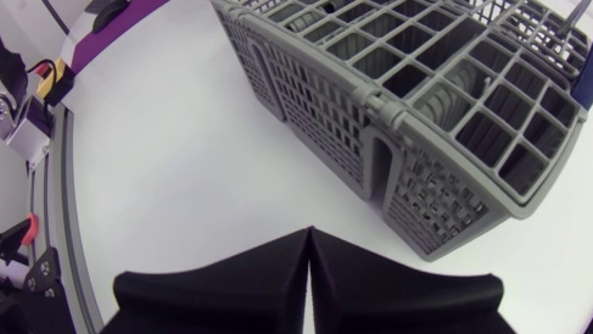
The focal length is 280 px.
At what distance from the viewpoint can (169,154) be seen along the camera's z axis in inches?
10.02

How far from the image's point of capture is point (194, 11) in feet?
1.32

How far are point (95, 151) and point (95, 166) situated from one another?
26mm

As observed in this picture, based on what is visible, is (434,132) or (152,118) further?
(152,118)

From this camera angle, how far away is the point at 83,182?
0.894 ft

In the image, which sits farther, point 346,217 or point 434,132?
point 346,217

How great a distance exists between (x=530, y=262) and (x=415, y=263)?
0.09 meters

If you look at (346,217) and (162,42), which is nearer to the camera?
(346,217)

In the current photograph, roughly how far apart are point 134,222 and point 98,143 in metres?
0.15

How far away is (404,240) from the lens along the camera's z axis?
171mm

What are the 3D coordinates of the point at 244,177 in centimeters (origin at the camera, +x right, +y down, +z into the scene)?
(-4.3, 0.9, 22.4)

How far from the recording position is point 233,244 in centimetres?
19.9

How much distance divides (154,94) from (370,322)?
0.35 meters

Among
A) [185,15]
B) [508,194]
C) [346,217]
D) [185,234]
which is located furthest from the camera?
[185,15]

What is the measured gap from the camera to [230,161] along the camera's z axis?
0.768 feet

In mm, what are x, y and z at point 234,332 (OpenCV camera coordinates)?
(-11, 28, 40)

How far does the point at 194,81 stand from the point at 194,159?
0.366ft

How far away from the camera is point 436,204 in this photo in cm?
10.6

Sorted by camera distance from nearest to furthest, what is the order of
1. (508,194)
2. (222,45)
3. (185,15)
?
(508,194), (222,45), (185,15)

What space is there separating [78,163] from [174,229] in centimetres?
21.7

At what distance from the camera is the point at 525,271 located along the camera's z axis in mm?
138

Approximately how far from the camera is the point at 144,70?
0.35 metres

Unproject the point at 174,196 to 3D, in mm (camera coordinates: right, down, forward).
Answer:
(-109, 27, 230)
